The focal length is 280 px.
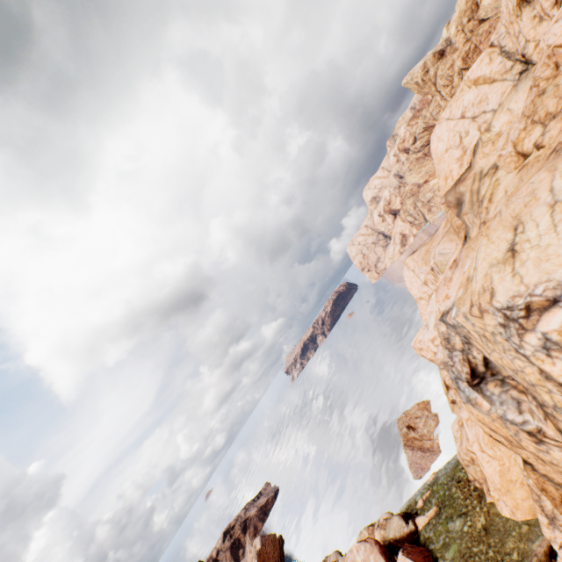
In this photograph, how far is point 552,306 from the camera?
381 inches

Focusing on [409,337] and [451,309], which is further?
[409,337]

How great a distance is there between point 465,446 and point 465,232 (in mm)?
21637

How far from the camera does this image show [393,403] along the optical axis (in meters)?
64.0

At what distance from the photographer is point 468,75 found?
29688 mm

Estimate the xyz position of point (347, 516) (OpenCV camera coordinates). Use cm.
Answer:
(1264, 4497, 5359)

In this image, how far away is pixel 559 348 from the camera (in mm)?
9750

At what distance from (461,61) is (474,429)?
98.6 meters

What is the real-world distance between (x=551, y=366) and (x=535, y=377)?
1.00 metres

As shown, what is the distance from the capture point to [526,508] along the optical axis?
2266 centimetres

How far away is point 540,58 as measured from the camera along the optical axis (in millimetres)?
17844

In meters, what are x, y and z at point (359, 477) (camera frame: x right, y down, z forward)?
(16.26, 40.60, 58.12)

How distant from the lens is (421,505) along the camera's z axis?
37.6 meters

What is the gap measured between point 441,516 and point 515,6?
1905 inches

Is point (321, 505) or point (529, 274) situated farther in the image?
point (321, 505)

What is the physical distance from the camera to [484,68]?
91.8 ft

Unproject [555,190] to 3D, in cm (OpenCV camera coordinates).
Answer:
(1002, -329, 1026)

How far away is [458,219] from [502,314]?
1839 cm

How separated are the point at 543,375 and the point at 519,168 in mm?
14407

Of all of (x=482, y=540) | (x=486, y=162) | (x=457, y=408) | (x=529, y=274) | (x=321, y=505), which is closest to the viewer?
(x=529, y=274)

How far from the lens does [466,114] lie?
31.4m

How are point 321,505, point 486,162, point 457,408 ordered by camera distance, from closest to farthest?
point 486,162 < point 457,408 < point 321,505

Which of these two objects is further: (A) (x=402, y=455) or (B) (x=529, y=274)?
(A) (x=402, y=455)
